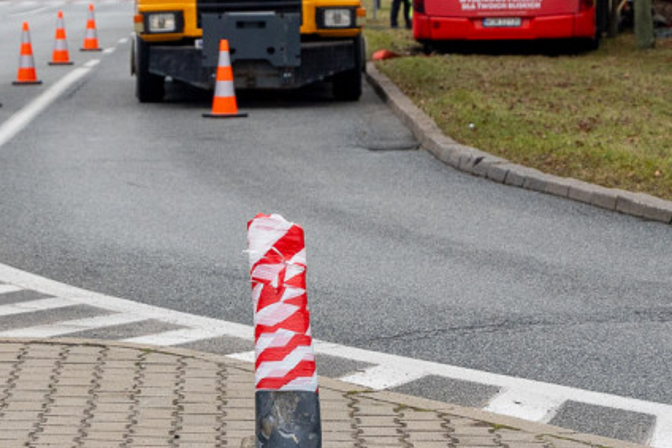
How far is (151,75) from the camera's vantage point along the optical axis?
2280cm

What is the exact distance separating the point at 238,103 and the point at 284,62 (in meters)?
1.76

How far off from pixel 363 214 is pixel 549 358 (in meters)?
4.99

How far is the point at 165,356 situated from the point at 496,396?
1.34m

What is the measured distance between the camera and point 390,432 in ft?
21.3

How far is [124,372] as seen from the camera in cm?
748

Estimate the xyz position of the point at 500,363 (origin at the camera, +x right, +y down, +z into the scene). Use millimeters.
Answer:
(649, 551, 8005)

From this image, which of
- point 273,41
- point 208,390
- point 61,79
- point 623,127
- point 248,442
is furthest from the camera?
point 61,79

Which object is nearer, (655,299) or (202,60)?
(655,299)

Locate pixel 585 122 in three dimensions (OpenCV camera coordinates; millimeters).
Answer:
(2263, -922, 18270)

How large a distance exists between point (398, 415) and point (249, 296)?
9.84ft

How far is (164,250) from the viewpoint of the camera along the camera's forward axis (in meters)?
11.3

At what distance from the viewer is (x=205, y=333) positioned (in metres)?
8.68

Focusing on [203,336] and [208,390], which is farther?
[203,336]

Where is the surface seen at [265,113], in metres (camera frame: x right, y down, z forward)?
(-0.77, -1.22, 21.99)

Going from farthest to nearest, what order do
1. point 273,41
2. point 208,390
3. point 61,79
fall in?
point 61,79, point 273,41, point 208,390

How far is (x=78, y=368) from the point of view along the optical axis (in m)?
7.55

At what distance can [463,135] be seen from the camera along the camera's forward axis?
17.4 m

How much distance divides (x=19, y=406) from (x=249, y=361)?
1.31 meters

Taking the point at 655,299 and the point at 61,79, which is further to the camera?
the point at 61,79

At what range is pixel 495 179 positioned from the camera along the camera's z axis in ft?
49.3

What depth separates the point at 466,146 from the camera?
54.3 ft

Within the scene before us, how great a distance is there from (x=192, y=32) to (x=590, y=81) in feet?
17.3
